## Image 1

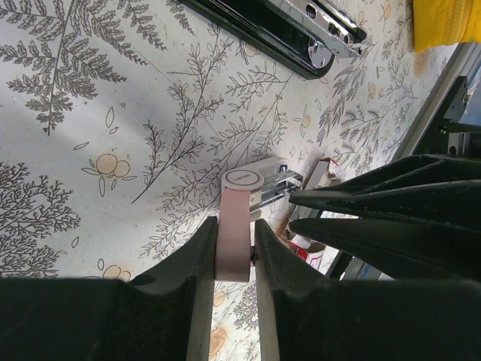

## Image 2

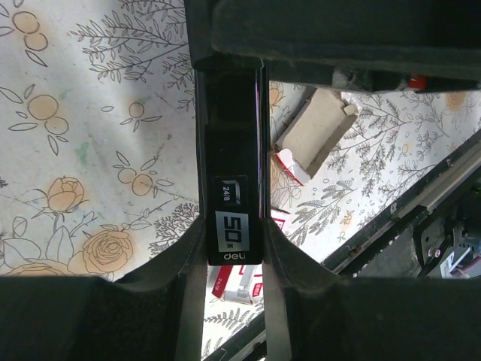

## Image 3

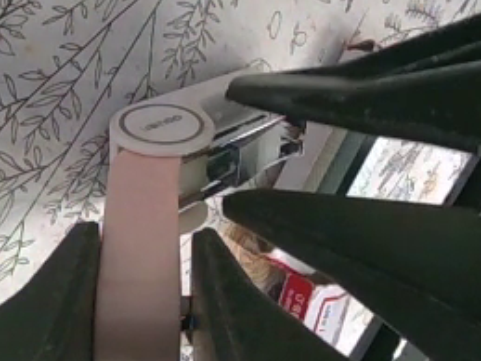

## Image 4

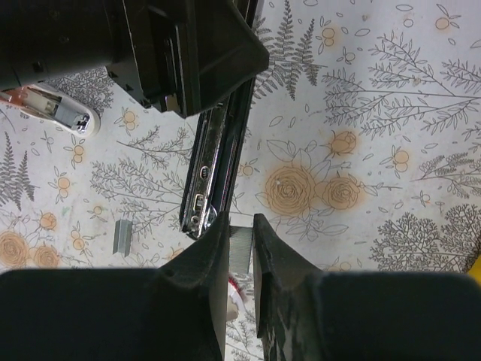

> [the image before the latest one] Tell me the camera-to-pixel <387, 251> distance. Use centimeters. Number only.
16.5
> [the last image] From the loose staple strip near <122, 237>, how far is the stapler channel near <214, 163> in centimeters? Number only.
12.6
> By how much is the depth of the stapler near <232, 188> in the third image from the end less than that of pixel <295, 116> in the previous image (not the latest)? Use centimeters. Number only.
5.0
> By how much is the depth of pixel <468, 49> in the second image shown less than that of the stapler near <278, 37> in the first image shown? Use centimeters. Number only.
10.4
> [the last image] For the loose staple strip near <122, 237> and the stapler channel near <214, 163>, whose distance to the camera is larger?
loose staple strip
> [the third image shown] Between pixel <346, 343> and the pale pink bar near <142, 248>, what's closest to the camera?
pale pink bar near <142, 248>
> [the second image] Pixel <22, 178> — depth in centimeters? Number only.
14.0
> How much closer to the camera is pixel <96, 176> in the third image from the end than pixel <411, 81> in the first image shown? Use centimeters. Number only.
17.4
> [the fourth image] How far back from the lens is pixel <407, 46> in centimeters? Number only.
21.3
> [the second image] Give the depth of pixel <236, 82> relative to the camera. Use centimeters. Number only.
10.8
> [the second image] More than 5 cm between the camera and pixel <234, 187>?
yes
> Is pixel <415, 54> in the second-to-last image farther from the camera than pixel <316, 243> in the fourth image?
no
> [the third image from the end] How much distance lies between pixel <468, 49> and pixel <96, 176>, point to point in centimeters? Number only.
16.1
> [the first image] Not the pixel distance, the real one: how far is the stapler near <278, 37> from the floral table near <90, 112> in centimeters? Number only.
11.3
